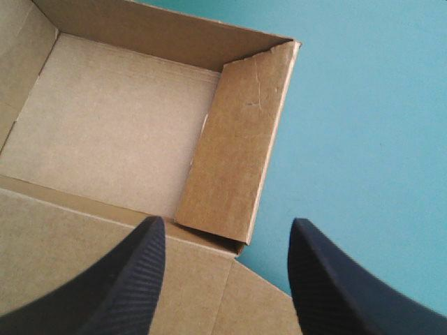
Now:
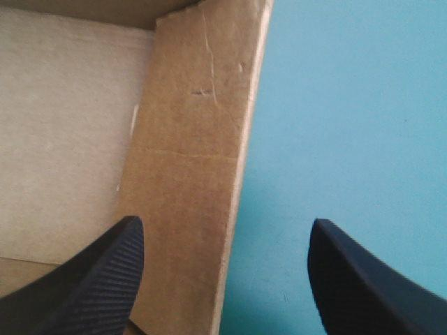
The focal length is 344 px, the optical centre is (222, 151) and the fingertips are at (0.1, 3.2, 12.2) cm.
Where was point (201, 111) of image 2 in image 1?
[251, 113]
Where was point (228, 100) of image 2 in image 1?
[267, 106]
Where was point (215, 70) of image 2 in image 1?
[261, 91]
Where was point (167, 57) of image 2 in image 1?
[230, 86]
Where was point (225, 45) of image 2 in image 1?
[267, 78]
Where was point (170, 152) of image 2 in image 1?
[229, 137]
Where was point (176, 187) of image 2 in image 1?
[233, 154]
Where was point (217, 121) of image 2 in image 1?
[260, 117]
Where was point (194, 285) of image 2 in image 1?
[242, 200]
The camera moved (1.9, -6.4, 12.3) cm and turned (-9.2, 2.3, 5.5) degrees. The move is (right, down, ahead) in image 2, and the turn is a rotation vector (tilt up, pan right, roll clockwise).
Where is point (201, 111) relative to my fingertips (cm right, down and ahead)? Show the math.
Same point in image 1: (251, 113)
Lens distortion: small
With the camera's turn undone = (251, 113) rotated by (9.2, -2.3, -5.5) degrees = (231, 54)
Disparity in y = 54 - 111 = -57 px
Pixels from centre = 54 - 151 = -97 px
Depth = (focal length * move down - pixels from centre * move ahead) / disparity = (344 * (-6.4) - (-97) * 12.3) / (-57) = (-2201.6 - (-1193.1)) / (-57) = -1008.5 / (-57) = 17.7 cm
Right of the camera = (x - centre x) * depth / focal length = (201 - 222) * 17.7 / 344 = -1.1 cm
Down from the camera = (y - centre y) * depth / focal length = (111 - 151) * 17.7 / 344 = -2.1 cm
Offset = (right, down, depth) - fingertips = (-1.1, -2.1, 17.7) - (0.1, 3.2, 12.2) = (-1.2, -5.3, 5.5) cm
Between the fingers? no
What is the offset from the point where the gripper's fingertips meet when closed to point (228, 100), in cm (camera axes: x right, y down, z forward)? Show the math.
Same point in image 1: (267, 106)
Lens distortion: small
With the camera's turn undone = (267, 106) rotated by (9.2, -2.3, -5.5) degrees = (247, 45)
Disparity in y = 45 - 100 = -55 px
Pixels from centre = 45 - 151 = -106 px
Depth = (focal length * move down - pixels from centre * move ahead) / disparity = (344 * (-6.4) - (-106) * 12.3) / (-55) = (-2201.6 - (-1303.8)) / (-55) = -897.8 / (-55) = 16.3 cm
Right of the camera = (x - centre x) * depth / focal length = (228 - 222) * 16.3 / 344 = 0.3 cm
Down from the camera = (y - centre y) * depth / focal length = (100 - 151) * 16.3 / 344 = -2.4 cm
Offset = (right, down, depth) - fingertips = (0.3, -2.4, 16.3) - (0.1, 3.2, 12.2) = (0.2, -5.6, 4.1) cm
Between the fingers? no
